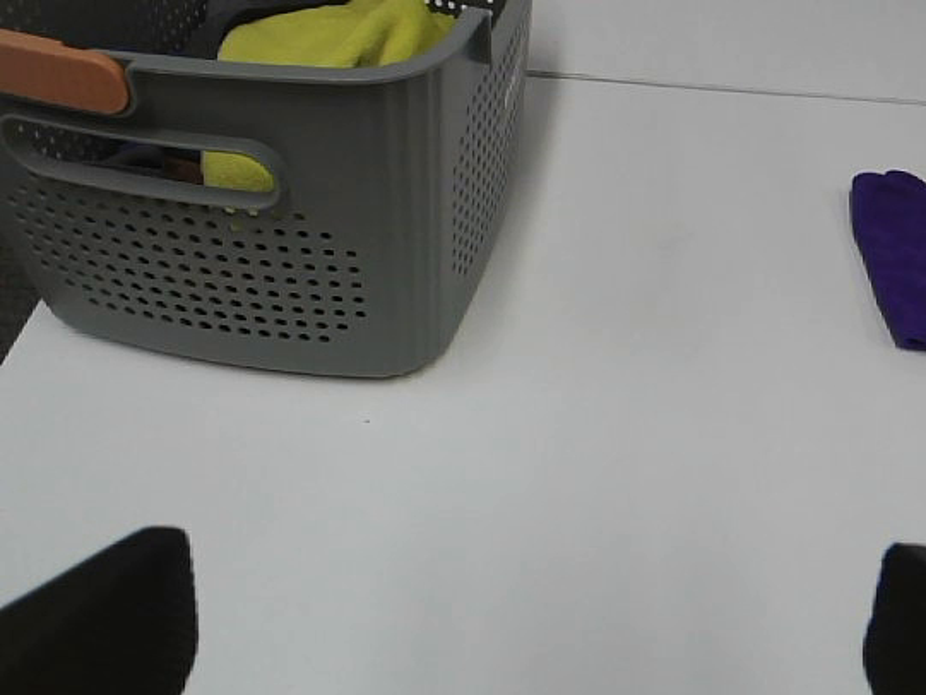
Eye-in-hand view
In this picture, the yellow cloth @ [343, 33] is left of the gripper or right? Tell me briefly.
Hmm, left.
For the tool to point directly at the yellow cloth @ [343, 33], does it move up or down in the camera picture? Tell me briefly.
Up, in the camera frame.
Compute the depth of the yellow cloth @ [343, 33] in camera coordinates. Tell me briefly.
About 19.0 in from the camera.
